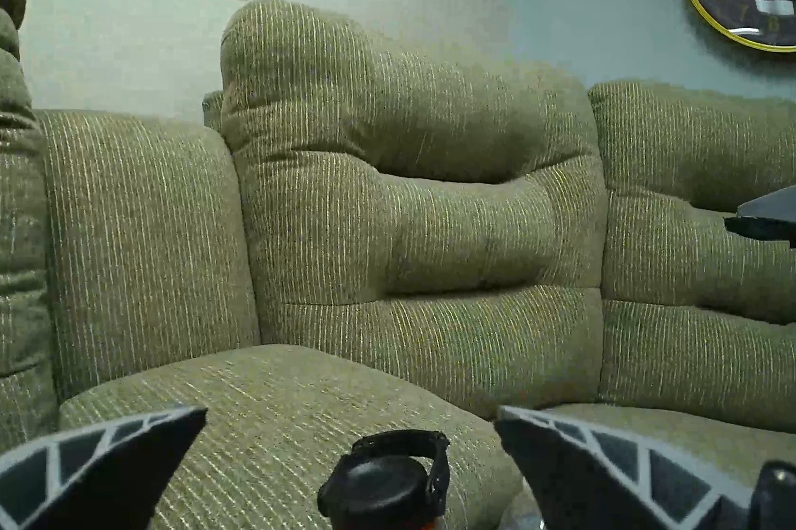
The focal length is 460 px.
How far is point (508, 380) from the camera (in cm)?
72.3
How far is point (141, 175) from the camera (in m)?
0.584
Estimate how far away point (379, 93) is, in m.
0.675
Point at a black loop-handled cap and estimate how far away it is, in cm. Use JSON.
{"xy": [376, 497], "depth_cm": 19.0}
